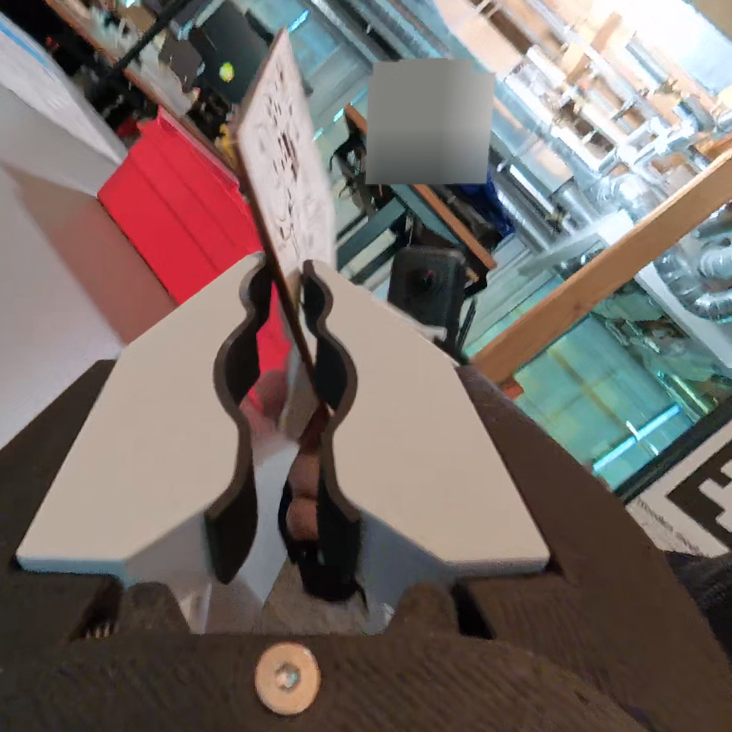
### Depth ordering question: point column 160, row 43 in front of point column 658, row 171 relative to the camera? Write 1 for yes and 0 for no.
1

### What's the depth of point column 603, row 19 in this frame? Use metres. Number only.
3.60

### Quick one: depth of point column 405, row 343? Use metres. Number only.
0.10

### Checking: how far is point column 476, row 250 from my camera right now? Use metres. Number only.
1.80

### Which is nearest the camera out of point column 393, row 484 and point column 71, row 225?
point column 393, row 484

